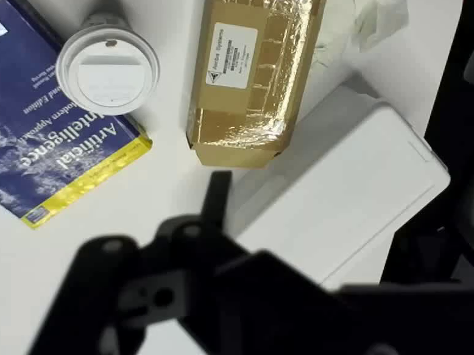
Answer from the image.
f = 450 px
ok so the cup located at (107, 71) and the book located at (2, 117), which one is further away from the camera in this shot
Farther: the book
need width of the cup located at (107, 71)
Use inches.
Close to 4 inches.
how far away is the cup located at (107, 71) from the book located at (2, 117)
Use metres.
They're about 0.17 metres apart.
